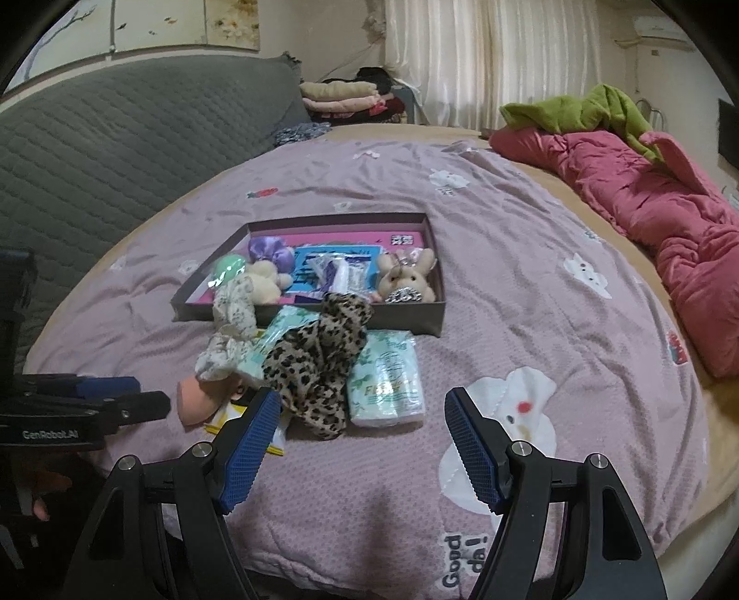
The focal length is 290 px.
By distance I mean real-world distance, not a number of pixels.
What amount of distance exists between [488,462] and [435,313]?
18.4cm

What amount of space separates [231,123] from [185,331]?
1081 mm

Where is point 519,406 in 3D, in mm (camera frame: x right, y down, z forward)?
(122, 71, 194)

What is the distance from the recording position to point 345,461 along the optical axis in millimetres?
181

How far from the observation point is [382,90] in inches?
72.80

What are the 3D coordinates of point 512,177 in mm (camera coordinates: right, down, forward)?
(360, -338, 568)

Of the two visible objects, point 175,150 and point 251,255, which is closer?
point 251,255

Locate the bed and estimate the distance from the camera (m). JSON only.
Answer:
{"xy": [531, 230], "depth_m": 0.406}

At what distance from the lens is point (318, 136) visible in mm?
1289

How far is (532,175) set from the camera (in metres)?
0.695

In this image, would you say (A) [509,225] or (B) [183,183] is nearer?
(A) [509,225]

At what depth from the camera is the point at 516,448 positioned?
0.231 ft

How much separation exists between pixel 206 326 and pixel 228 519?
0.198 m

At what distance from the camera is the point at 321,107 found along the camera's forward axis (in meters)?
1.503

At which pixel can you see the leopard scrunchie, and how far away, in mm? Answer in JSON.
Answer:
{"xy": [318, 365], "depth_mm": 193}

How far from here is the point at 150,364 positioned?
247 millimetres

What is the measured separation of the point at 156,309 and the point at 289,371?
26.7 centimetres

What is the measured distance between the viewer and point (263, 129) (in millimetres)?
1093

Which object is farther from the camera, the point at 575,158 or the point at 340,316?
the point at 575,158
